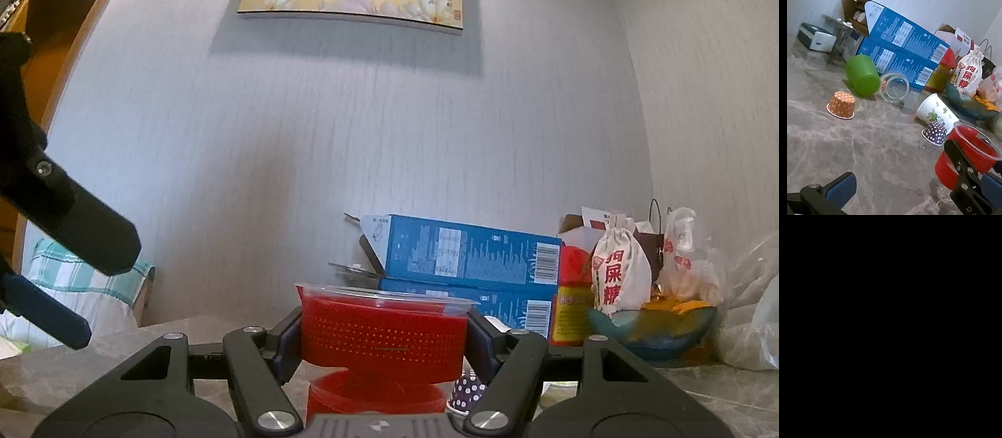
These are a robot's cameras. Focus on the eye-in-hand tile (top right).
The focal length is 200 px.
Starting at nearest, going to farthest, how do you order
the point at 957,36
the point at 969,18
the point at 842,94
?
the point at 842,94
the point at 957,36
the point at 969,18

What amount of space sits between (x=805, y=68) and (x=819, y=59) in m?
0.113

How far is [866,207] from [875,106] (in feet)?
0.825

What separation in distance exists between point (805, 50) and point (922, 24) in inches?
23.24

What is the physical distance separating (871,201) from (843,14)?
0.708 metres

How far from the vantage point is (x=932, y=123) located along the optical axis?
384 millimetres

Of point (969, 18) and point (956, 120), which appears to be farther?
point (969, 18)

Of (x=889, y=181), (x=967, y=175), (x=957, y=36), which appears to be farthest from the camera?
(x=957, y=36)

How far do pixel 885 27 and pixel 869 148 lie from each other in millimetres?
395

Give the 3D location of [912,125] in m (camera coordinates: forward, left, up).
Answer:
(0.410, -0.037, -0.036)

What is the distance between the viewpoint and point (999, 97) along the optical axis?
0.672 meters

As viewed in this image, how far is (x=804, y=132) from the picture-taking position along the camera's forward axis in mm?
233

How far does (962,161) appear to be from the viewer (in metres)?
0.188

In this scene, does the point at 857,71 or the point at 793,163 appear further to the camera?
the point at 857,71

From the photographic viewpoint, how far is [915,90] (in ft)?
2.267

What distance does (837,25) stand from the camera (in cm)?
64.5

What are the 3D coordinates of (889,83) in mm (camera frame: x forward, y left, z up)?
(458, 13, 56)

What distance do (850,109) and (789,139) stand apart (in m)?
0.119

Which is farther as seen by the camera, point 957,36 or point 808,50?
point 957,36

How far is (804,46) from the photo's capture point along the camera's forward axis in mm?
581

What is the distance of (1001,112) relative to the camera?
690 millimetres

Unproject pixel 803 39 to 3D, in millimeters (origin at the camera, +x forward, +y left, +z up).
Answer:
(594, 309, 233)

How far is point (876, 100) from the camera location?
44.0 centimetres
